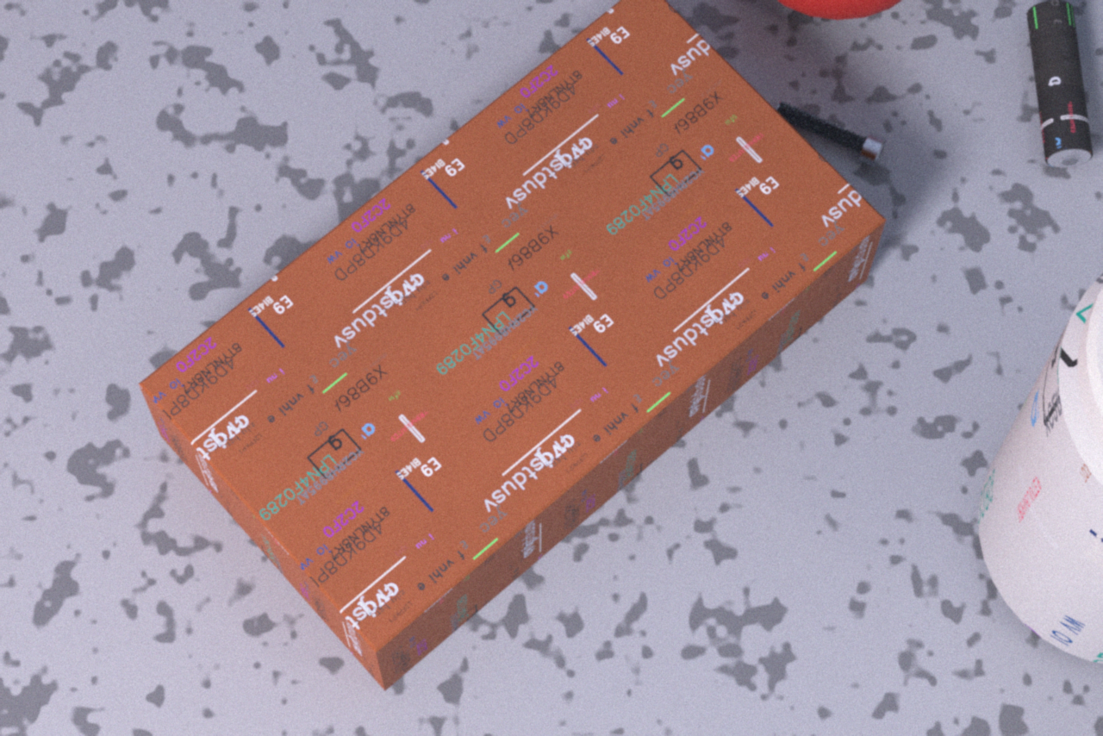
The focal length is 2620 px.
Prompt: Distance from the box at pixel (513, 331) to the bolt at pixel (835, 133) in centimeters? Just the number.
Response: 13.2

Prompt: Tell me the distance between the camera and the point at (681, 346). Answer in centimeters. Just the number.
Response: 72.4

Prompt: What's the depth to the bolt at pixel (835, 133) in centimeters? Just the number.
Response: 79.1

Prompt: Give me the range from the camera to the box at pixel (513, 331). Answer in centimeters. Just the number.
Response: 72.5

